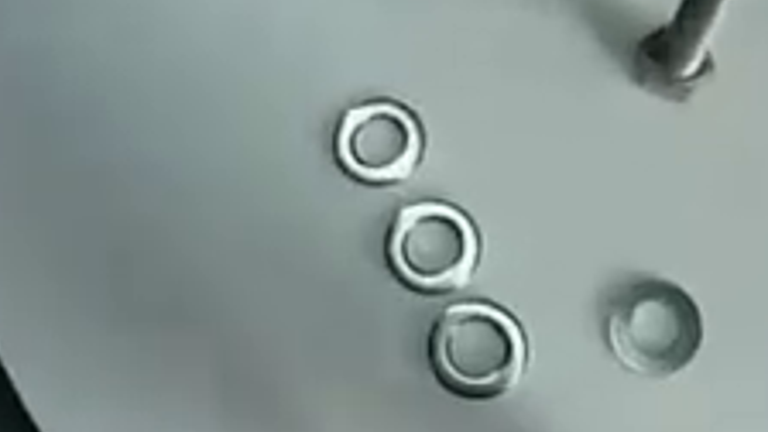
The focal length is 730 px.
### need width of the small silver washer at pixel (468, 317)
Give it in centimeters. No need to be exact.
2 cm

### Report the depth value at the small silver washer at pixel (468, 317).
A: 23 cm B: 14 cm
B: 14 cm

